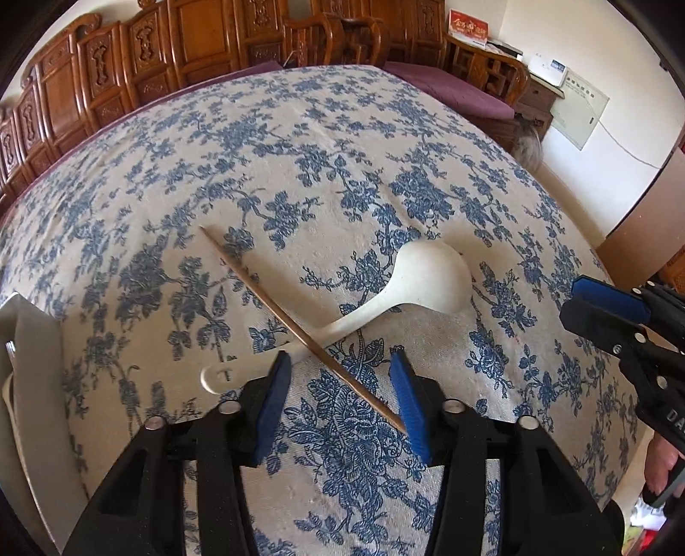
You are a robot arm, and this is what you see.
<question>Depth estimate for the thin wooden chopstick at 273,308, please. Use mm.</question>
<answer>The thin wooden chopstick at 273,308 sits about 144 mm away.</answer>
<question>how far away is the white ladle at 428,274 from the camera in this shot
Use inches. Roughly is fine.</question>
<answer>The white ladle at 428,274 sits about 5 in away.</answer>
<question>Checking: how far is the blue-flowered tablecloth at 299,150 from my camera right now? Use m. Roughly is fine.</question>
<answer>About 0.23 m from the camera.</answer>
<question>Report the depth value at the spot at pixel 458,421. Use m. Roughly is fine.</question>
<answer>That's 0.07 m.</answer>
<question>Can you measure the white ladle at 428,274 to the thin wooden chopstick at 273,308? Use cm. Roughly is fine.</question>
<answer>Approximately 9 cm.</answer>
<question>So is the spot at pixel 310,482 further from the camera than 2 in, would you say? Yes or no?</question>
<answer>Yes.</answer>
